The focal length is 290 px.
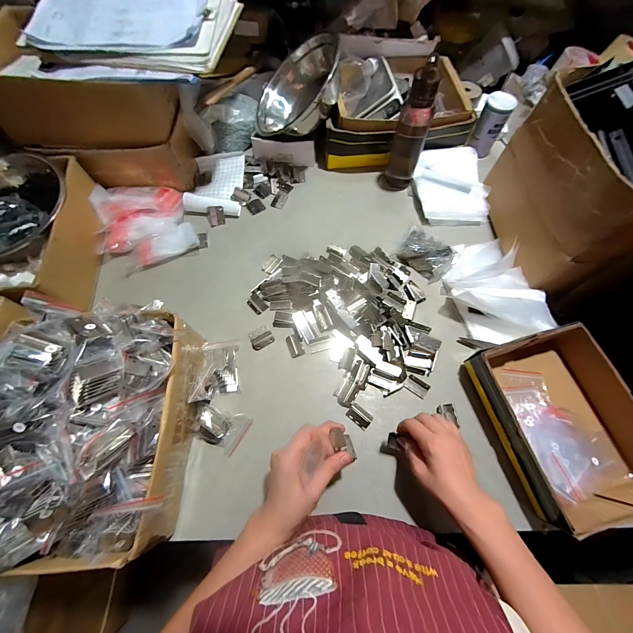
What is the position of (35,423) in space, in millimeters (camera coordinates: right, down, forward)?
(-295, 112, 300)

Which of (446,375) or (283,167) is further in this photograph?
(283,167)

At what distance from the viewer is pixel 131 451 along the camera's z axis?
34.7cm

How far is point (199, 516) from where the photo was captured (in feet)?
1.438

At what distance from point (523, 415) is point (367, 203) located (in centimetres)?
53.4

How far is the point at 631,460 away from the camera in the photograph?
429mm

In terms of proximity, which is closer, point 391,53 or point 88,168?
point 88,168

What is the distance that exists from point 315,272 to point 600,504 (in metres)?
0.551

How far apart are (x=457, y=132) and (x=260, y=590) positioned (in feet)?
2.982

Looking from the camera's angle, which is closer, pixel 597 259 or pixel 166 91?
pixel 597 259

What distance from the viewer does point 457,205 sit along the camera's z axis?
2.178 feet

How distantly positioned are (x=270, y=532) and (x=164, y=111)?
77.9cm

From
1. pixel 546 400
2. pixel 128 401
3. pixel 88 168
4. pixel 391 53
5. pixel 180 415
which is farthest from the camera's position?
pixel 391 53

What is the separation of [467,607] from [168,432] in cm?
36.4

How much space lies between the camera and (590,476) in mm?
436

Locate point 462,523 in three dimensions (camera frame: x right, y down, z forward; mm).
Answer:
(175, 248, 344)

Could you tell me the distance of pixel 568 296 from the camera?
0.533 m

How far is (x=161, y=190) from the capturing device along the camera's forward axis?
0.648 metres

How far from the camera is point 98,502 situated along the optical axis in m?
0.328

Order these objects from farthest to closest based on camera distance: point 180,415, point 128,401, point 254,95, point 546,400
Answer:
1. point 254,95
2. point 546,400
3. point 180,415
4. point 128,401

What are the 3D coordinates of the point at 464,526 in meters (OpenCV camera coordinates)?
(0.176, 0.250, 0.341)

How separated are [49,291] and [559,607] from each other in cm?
79.4

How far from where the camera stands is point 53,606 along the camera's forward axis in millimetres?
696
